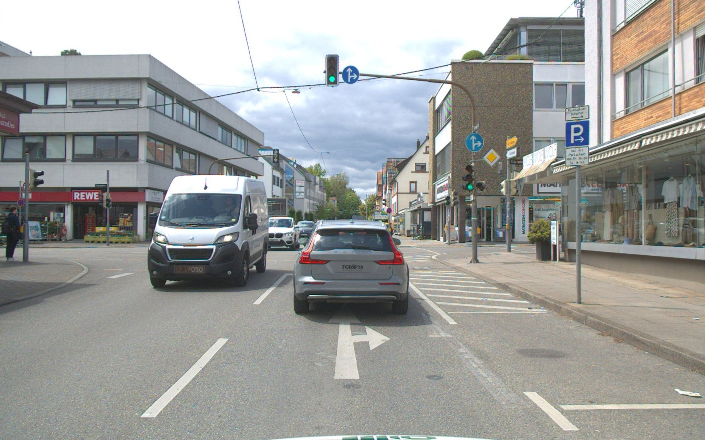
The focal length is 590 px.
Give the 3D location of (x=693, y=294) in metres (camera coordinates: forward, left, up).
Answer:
(10.91, -6.18, -1.37)

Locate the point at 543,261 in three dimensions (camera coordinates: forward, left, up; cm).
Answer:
(1862, -583, -134)

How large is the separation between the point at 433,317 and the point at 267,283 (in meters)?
5.60

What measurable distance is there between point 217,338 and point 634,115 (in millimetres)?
16029

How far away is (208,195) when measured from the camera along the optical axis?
13915mm

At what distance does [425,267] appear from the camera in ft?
62.4

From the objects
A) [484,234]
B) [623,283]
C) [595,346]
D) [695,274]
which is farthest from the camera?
[484,234]

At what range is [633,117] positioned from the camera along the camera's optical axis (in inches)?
739

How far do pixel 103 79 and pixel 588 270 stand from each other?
3633 cm

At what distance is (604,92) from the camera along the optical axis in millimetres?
20765

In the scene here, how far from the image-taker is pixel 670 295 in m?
10.9

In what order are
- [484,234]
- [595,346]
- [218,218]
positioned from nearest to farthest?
[595,346]
[218,218]
[484,234]

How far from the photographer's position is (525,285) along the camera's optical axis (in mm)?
12781

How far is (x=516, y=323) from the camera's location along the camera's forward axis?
886cm

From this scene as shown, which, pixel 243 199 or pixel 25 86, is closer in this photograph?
pixel 243 199

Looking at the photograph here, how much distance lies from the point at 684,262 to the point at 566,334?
5.25 meters

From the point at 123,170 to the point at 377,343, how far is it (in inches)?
1477

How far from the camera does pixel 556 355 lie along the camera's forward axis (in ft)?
22.3

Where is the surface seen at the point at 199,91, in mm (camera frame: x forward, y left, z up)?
(50514, 13479, 10157)

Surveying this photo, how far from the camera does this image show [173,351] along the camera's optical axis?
6896 mm

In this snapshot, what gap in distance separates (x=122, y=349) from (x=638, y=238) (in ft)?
41.9

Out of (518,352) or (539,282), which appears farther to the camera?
(539,282)

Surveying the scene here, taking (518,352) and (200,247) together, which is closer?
(518,352)
